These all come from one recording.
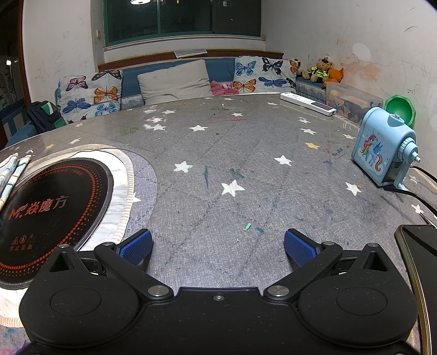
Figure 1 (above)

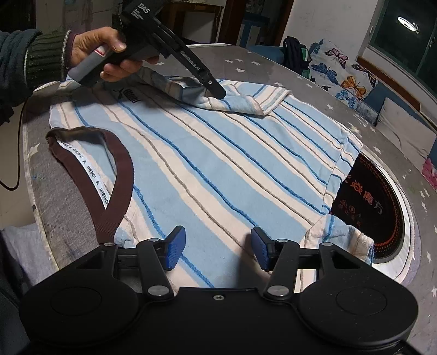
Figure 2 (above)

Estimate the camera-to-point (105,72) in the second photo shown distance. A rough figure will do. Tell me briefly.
Depth: 22 centimetres.

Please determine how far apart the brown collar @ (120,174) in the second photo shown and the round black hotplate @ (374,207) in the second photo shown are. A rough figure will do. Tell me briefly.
Around 35 centimetres.

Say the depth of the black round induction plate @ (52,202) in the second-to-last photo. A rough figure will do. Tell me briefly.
It's roughly 19 centimetres from the lens.

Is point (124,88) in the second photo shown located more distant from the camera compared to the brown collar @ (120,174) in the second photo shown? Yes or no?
yes

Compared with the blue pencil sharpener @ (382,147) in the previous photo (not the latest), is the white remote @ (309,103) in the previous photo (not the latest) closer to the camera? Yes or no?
no

